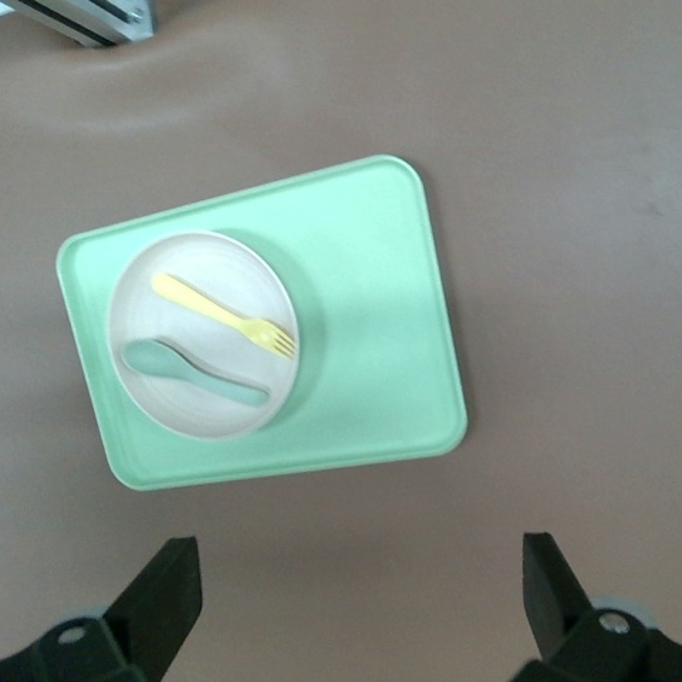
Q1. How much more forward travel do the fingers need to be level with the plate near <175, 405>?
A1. 373 millimeters

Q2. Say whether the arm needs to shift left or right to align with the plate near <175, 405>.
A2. Left

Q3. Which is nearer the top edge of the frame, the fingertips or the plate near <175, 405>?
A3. The plate near <175, 405>

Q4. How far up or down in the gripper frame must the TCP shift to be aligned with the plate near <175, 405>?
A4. 45 millimeters down

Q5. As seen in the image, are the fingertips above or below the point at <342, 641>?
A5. Above

